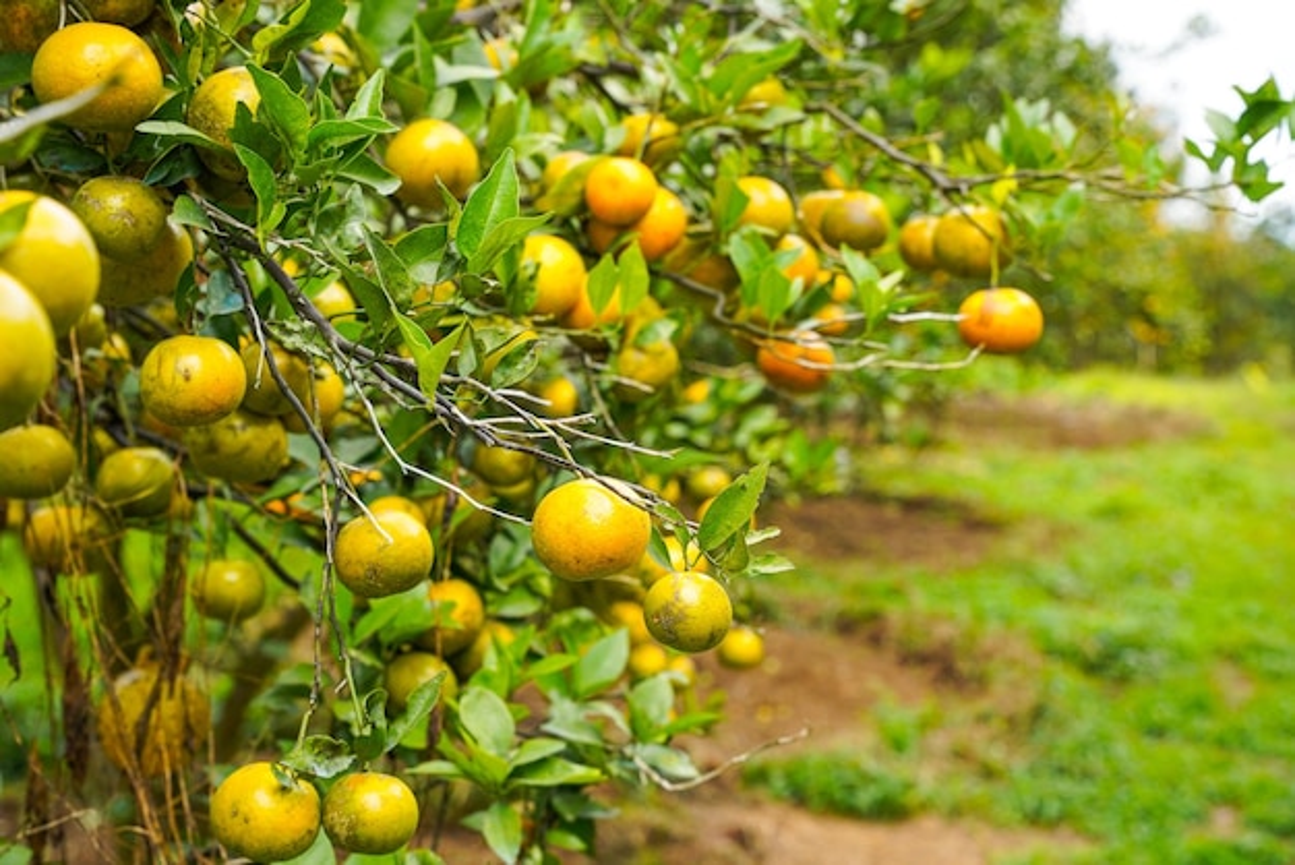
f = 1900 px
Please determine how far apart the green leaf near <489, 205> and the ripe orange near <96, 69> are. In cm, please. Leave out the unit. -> 21.4
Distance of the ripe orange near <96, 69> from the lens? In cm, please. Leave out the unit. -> 91.4
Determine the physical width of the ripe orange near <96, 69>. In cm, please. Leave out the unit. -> 6.4
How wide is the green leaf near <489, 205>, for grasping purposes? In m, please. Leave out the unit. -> 0.026
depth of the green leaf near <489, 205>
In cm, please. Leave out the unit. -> 101.6
